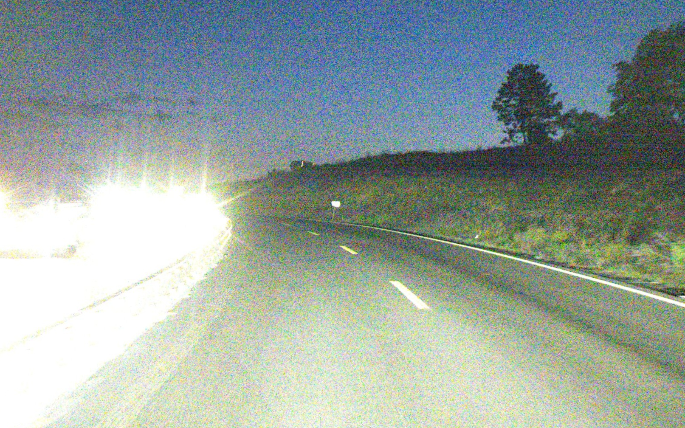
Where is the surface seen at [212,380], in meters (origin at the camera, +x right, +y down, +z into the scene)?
(-1.09, 1.39, 12.31)

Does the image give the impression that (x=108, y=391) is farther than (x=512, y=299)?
No

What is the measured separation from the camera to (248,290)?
923 inches

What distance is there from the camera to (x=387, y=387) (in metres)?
11.7

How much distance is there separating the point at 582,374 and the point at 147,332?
15.4 feet

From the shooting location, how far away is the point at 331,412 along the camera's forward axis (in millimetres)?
10333

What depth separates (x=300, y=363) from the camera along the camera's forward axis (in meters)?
13.5

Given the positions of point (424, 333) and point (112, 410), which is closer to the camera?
point (112, 410)

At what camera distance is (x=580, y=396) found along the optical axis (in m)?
11.4

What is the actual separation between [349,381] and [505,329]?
5.30m

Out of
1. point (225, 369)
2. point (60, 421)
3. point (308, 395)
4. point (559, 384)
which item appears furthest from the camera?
point (225, 369)

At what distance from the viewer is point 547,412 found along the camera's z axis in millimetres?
10529

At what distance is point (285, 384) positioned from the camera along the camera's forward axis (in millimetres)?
11868

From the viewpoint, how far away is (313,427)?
9707 millimetres

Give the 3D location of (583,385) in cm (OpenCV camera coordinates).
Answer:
(201, 142, 1214)

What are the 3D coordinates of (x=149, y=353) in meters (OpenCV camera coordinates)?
(-1.88, 1.35, 14.20)

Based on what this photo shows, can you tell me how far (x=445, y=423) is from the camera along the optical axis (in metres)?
9.94

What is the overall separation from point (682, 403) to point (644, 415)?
0.76 metres

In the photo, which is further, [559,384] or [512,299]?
[512,299]

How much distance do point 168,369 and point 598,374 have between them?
12.5 feet

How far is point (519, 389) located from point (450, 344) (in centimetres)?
369

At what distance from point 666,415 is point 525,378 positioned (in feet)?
7.06

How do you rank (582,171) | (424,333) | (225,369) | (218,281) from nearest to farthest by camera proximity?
(225,369) → (424,333) → (218,281) → (582,171)
